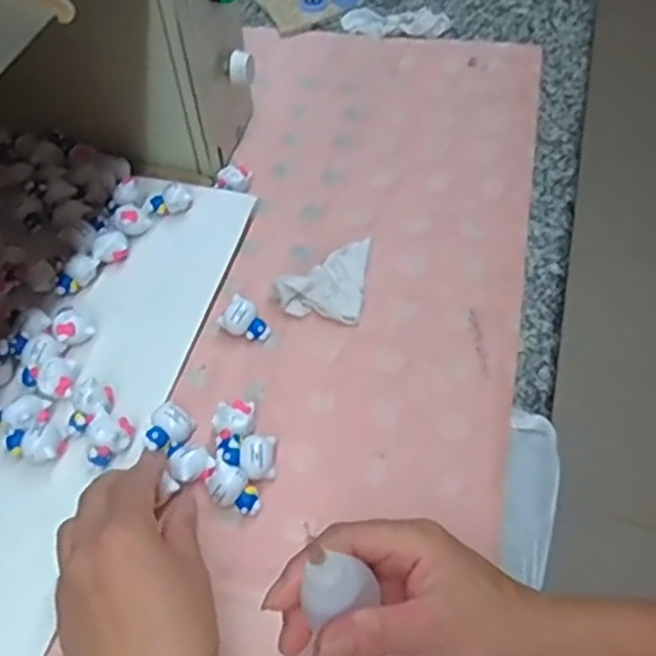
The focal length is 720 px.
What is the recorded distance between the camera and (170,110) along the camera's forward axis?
553mm

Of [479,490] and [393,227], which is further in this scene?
[393,227]

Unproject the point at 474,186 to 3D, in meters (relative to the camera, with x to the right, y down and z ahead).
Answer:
(0.117, -0.113, 0.584)

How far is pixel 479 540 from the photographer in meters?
0.404

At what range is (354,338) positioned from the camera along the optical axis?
496 mm

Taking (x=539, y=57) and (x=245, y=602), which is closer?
(x=245, y=602)

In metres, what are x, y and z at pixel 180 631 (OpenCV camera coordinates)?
(-0.064, 0.131, 0.311)

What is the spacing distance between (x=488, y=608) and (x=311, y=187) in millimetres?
376

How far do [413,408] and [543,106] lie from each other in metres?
0.352

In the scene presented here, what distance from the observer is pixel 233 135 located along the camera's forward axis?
633mm

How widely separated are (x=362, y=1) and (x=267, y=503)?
586 mm

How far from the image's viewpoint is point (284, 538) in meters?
0.412

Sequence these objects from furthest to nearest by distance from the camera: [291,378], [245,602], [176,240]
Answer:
[176,240] → [291,378] → [245,602]

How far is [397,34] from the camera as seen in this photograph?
73.9cm

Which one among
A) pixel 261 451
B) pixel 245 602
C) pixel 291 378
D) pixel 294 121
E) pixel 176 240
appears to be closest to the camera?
pixel 245 602

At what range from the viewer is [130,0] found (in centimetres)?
57.0

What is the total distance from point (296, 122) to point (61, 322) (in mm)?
292

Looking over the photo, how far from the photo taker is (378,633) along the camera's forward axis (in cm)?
30.3

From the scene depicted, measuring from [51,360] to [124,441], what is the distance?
0.248 ft

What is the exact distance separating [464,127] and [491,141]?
0.099 ft

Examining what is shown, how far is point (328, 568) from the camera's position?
0.943ft

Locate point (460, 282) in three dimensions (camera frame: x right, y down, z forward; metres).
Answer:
(0.095, -0.032, 0.519)
